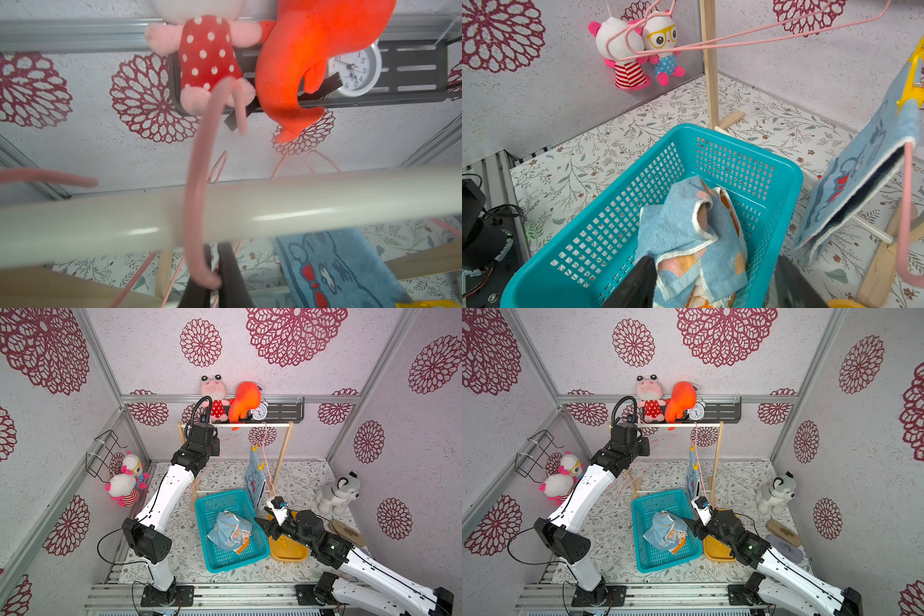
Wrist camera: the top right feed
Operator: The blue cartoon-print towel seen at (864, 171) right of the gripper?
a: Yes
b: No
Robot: a
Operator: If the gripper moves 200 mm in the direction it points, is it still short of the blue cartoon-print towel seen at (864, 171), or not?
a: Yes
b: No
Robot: b
